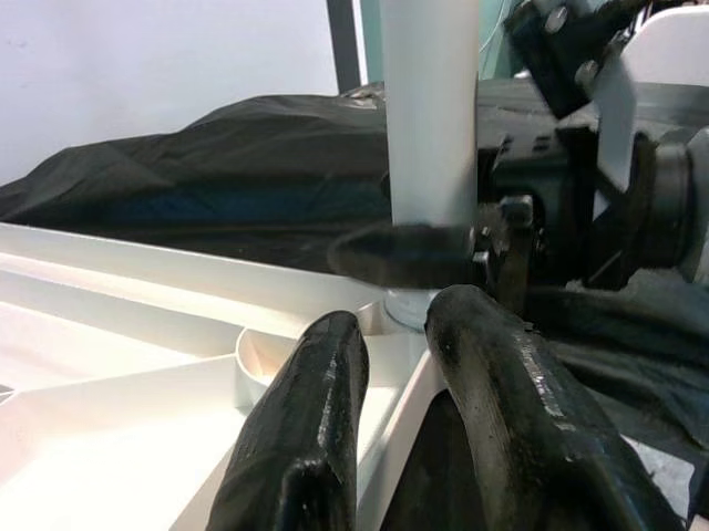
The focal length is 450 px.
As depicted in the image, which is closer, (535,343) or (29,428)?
(535,343)

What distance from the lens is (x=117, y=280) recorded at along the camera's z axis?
0.965 ft

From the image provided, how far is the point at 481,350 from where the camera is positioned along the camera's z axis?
0.07m

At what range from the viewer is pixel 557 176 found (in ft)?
0.52

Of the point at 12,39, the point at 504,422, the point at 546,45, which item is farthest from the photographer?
the point at 12,39

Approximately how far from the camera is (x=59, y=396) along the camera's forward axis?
0.20 meters

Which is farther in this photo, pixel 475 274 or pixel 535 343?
pixel 475 274

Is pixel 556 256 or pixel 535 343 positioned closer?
pixel 535 343

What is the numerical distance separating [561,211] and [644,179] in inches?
1.09

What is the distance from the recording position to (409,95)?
0.503 feet

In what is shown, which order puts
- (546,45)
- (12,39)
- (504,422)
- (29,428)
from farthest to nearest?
(12,39) > (29,428) > (546,45) > (504,422)

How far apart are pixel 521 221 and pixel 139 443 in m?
0.18

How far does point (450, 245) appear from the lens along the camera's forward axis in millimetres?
160

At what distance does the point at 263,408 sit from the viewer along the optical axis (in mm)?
66

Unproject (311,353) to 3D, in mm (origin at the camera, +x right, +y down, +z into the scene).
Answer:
(-8, 15, 75)

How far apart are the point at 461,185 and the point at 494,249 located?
0.03m

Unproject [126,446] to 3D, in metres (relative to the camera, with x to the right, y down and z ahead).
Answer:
(-0.102, 0.080, 0.197)

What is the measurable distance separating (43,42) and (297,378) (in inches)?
25.84

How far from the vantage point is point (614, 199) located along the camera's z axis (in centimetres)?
15.3

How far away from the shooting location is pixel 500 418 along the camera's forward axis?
63mm

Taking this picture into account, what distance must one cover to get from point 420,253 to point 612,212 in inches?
2.65

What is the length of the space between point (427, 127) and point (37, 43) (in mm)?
592

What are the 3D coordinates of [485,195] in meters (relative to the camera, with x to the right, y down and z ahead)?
(0.048, -0.026, 0.171)
